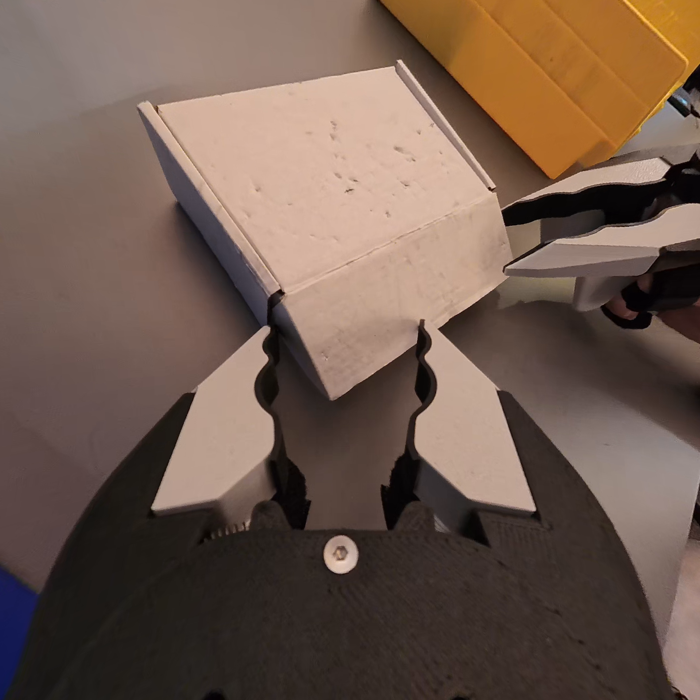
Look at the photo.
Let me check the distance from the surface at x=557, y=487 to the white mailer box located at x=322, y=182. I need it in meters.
About 0.146 meters apart.
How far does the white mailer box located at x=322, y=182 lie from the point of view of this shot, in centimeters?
Somewhere near 14.0 centimeters.
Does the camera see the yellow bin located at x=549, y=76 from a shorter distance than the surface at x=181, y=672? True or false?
false
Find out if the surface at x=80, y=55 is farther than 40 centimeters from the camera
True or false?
false
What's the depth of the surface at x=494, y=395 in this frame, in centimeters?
Maybe 8.9 centimeters.
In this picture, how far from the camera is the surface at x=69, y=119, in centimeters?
Maybe 17.2 centimeters.
